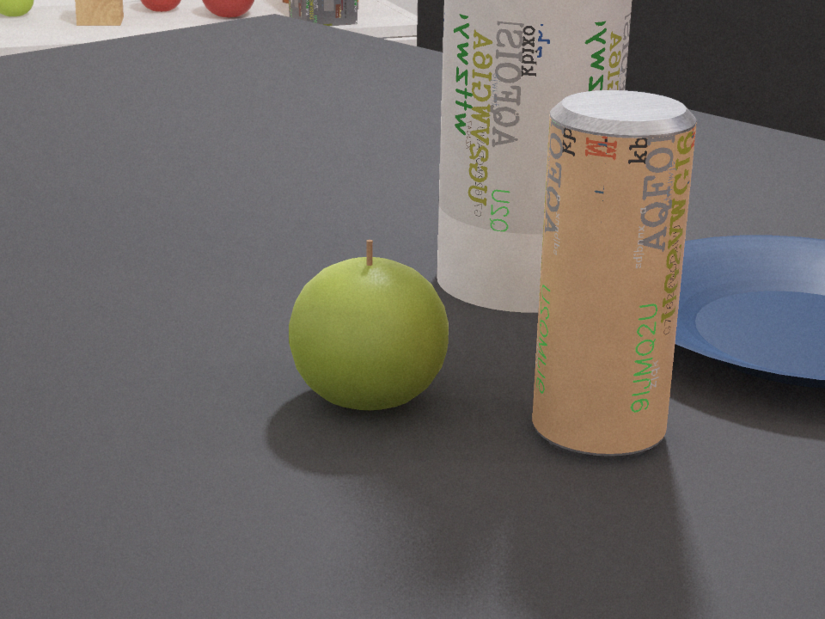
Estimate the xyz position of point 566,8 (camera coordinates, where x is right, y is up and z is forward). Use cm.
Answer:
(6.8, 13.3, 62.7)

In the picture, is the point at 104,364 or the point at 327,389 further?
the point at 104,364

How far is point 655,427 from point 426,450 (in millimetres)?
89

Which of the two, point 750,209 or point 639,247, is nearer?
point 639,247

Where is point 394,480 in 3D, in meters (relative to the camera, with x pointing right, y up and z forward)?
(-0.007, -0.064, 0.528)

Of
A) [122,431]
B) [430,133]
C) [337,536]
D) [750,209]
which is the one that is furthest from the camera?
[430,133]

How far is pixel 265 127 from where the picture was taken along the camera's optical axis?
982 mm

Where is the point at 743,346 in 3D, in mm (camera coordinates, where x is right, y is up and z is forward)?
(150, -16, 639)

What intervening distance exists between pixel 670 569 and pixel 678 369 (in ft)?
0.537

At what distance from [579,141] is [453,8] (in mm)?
176

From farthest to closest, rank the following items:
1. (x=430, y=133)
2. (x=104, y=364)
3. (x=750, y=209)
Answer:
(x=430, y=133) > (x=750, y=209) > (x=104, y=364)

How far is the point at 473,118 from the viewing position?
0.656m

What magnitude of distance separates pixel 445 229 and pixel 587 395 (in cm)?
18.4

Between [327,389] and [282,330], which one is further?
[282,330]

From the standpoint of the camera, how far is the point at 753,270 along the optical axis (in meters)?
0.712

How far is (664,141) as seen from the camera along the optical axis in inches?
19.51

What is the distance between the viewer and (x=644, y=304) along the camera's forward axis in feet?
1.700

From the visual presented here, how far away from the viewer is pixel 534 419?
0.559 metres

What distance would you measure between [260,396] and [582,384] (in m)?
0.141

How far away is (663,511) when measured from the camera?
51.1 cm

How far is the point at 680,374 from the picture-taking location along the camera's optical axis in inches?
24.39

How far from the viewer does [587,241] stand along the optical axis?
51.0cm

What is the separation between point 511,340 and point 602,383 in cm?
12.4
